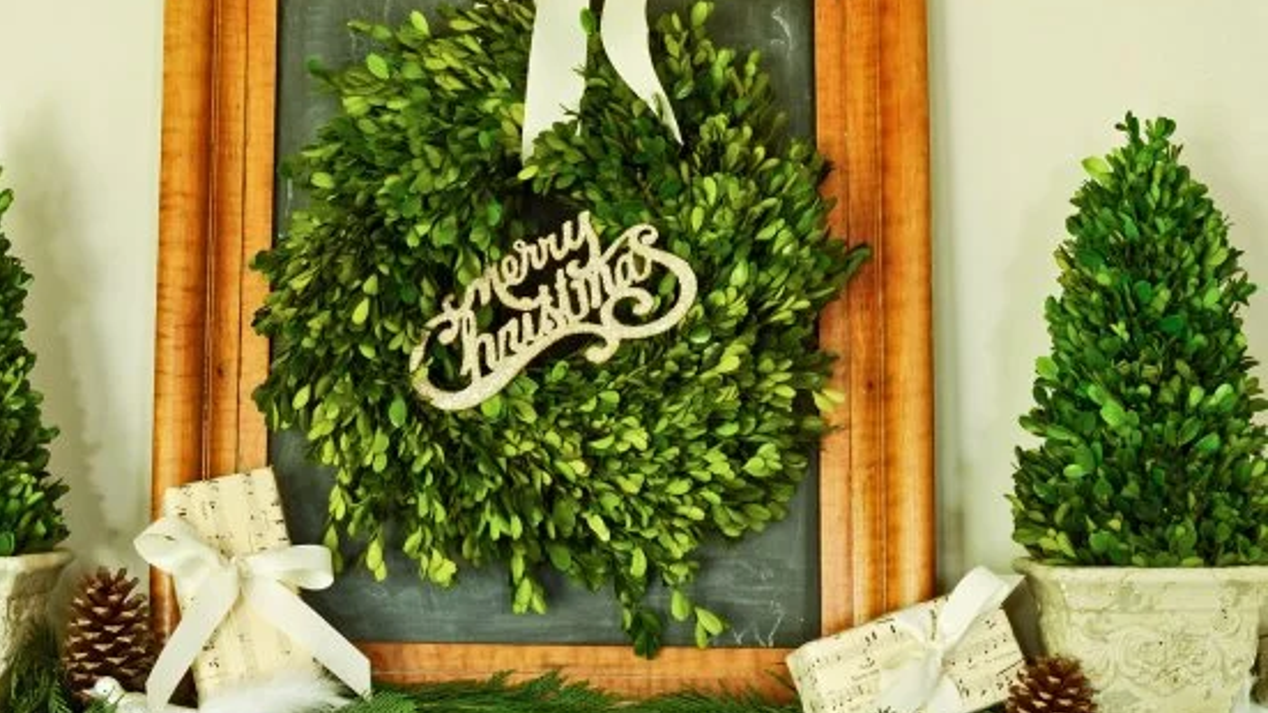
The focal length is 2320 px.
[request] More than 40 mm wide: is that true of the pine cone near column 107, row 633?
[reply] yes
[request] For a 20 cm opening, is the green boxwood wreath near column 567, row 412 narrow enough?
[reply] no
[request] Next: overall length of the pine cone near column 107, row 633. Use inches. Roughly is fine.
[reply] 3 in
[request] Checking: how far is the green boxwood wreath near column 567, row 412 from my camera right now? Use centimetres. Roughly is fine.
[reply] 149 cm
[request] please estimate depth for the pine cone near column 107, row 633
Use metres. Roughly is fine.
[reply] 1.46 m
